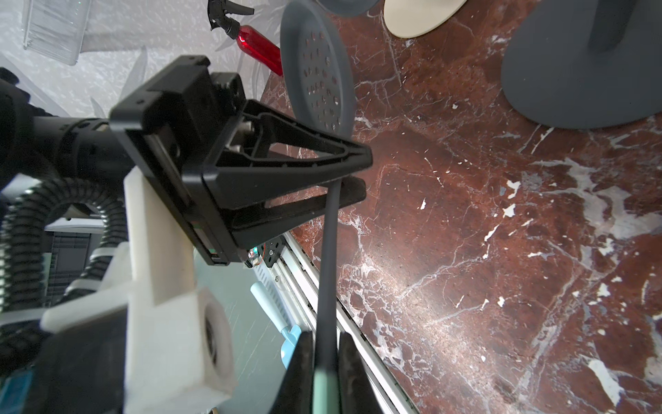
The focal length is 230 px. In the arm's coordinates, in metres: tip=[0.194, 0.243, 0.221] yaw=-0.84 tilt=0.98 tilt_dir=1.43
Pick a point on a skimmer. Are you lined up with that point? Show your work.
Skimmer: pixel (328, 250)
Spot straight below the gripper: (464, 297)
Gap right in the picture ≈ -0.003 m
Gap up in the picture ≈ 0.035 m
Picture right, in the arm's axes = (cos(yaw), sin(yaw)) = (cos(-0.84), sin(-0.84)) = (0.667, -0.745)
Picture up, in the arm's axes = (-sin(yaw), cos(yaw)) = (0.745, 0.667)
Move = gap right · picture right + gap up · picture up = -0.003 · (0.667, -0.745) + 0.035 · (0.745, 0.667) = (0.024, 0.026) m
Goal = tip + move = (0.194, 0.243) + (0.024, 0.026) = (0.218, 0.269) m
Length of the move = √(0.024² + 0.026²) = 0.035 m
Lined up (within 0.02 m)? 0.035 ≥ 0.02, so no
